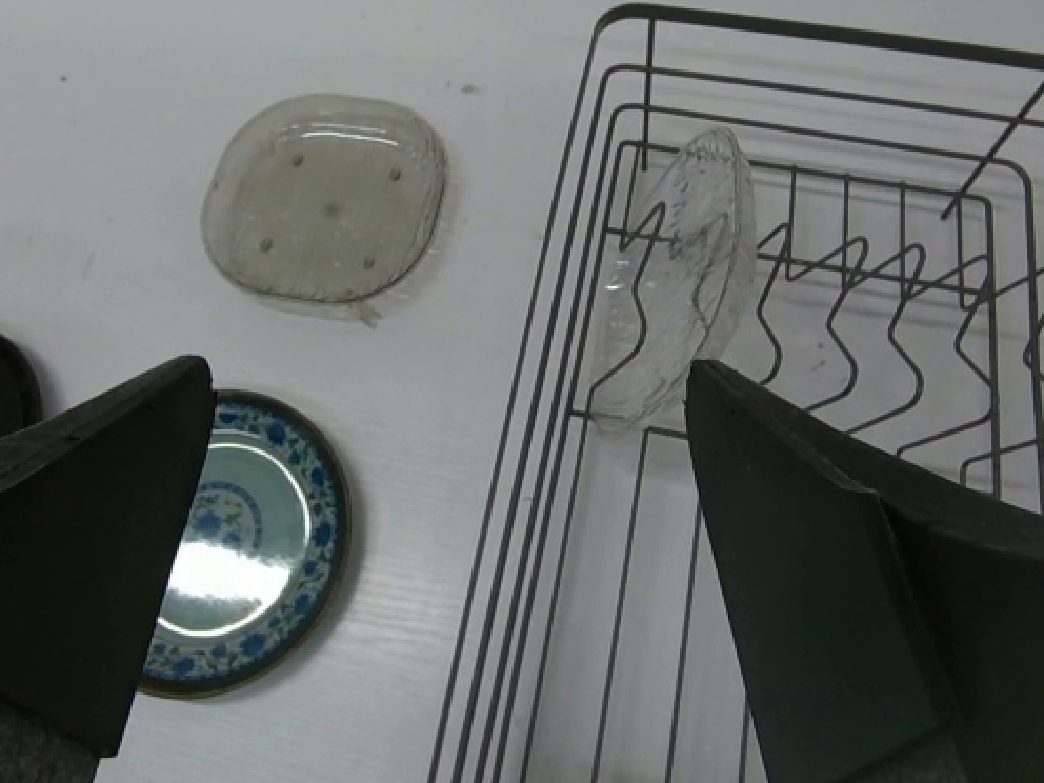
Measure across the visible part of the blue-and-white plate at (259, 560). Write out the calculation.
True span ~ 13.4 cm
Edges: (224, 689), (298, 415)
Span in the image = sqrt((298 - 224)**2 + (689 - 415)**2) = 284 px
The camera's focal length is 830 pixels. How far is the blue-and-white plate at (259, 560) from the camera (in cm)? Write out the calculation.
Depth = focal length * true span / span in the image = 830 * 13.4 / 284 = 39.2 cm
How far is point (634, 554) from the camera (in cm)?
40.9
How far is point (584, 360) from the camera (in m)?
0.46
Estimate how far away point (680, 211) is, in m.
0.45
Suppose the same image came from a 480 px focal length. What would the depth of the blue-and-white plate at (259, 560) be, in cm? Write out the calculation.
Depth = focal length * true span / span in the image = 480 * 13.4 / 284 = 22.6 cm
